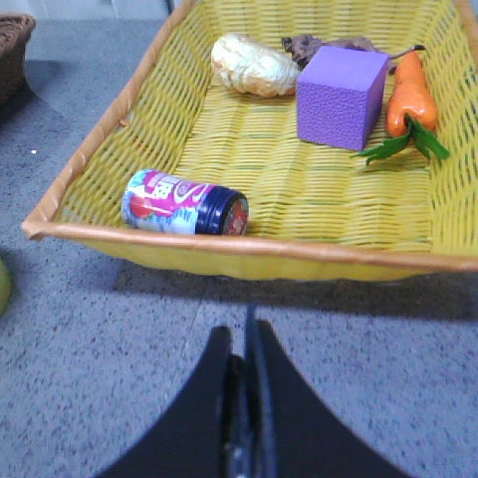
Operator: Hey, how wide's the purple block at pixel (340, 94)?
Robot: approx. 7.7 centimetres
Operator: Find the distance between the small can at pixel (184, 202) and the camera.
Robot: approx. 32.2 centimetres
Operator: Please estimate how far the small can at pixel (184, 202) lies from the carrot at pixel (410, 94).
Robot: approx. 21.9 centimetres
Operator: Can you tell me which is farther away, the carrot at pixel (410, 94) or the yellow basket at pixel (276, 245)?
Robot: the carrot
